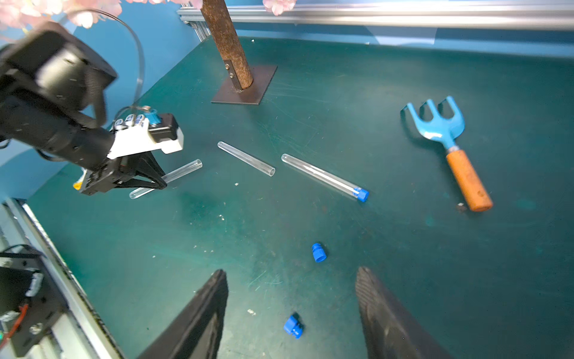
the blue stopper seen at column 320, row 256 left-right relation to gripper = Right
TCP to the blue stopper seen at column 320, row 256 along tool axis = 131 millimetres
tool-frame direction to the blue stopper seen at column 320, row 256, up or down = Down
